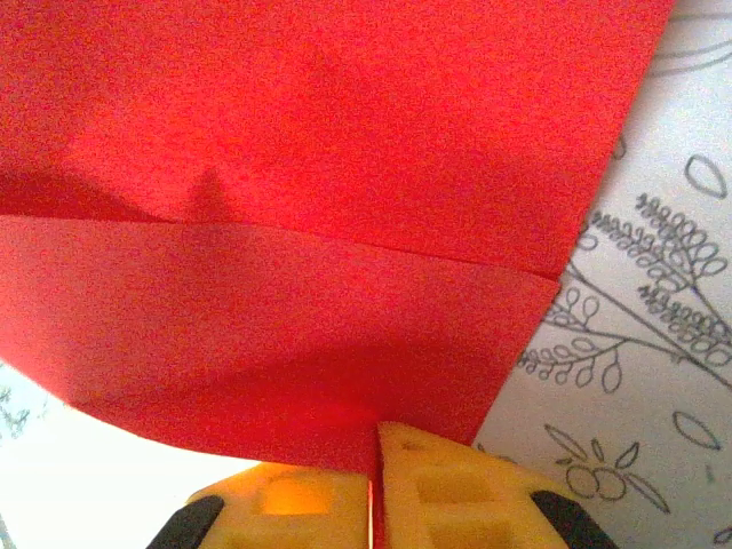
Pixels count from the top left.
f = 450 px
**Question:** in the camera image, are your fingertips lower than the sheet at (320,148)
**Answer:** yes

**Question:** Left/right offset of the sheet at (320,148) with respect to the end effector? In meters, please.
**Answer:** left 0.011

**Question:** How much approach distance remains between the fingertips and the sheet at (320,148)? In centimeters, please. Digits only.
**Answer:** 2.1

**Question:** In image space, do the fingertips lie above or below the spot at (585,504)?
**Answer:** above

